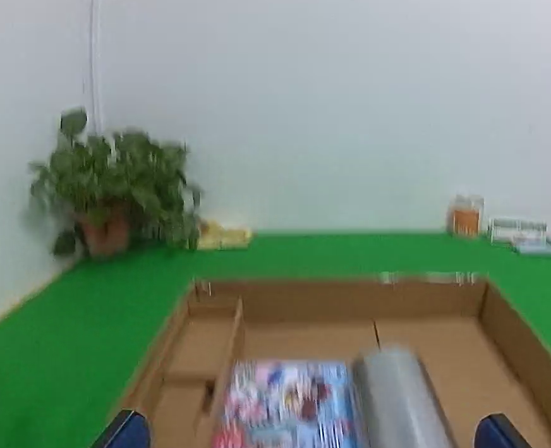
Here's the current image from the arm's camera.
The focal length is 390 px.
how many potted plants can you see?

there's just one potted plant.

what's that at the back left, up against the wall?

a leafy potted plant

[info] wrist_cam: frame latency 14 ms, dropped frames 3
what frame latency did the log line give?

14 ms

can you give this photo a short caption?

open cardboard box on a green surface

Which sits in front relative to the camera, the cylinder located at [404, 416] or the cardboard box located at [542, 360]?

Closer: the cylinder

